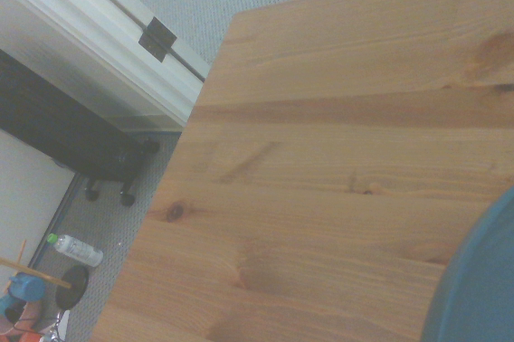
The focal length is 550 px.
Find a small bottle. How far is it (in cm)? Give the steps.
Position in the image: (69, 246)
Edges: (48, 236), (100, 260)
Span in pixels = √((100 − 48)² + (260 − 236)²) = 57 px
Actual span ≈ 20.4 cm
Depth = focal length × actual span / span in pixels = 550 × 20.4 / 57 = 196.8 cm
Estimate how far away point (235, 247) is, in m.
0.49
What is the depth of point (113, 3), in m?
1.76
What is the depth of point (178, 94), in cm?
201.2
